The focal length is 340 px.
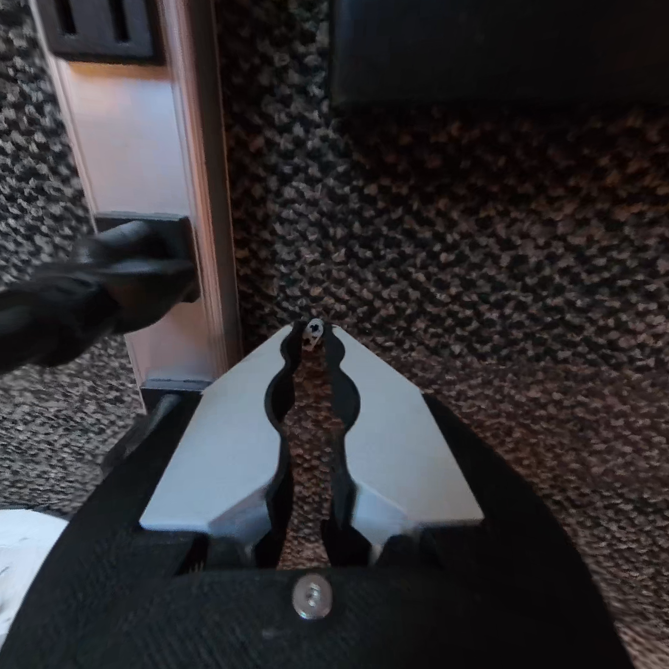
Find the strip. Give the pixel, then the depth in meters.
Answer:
(140, 149), 0.100 meters

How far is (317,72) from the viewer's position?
11.7 centimetres

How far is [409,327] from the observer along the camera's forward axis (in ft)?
0.492

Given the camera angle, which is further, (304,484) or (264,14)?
(304,484)

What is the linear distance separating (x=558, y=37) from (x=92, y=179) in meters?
0.127

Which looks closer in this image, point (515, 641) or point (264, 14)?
point (515, 641)

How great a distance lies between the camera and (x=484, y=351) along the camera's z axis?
0.150 meters

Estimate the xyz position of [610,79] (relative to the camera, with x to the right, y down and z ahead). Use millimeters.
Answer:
(65, -59, 88)

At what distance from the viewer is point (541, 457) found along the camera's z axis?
17.0 cm

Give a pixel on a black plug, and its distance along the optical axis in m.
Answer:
(132, 268), 0.083 m

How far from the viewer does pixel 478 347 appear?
5.91 inches

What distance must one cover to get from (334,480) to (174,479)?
144mm

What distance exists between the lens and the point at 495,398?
0.524ft

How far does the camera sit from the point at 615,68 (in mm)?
87

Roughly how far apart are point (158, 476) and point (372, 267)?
105mm

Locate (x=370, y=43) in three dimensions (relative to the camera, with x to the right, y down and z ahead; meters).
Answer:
(0.008, -0.069, 0.088)

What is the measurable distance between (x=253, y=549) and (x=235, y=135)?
131 millimetres

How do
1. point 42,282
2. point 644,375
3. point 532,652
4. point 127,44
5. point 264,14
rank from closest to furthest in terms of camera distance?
point 532,652, point 42,282, point 127,44, point 264,14, point 644,375

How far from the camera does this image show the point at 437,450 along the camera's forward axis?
0.255ft
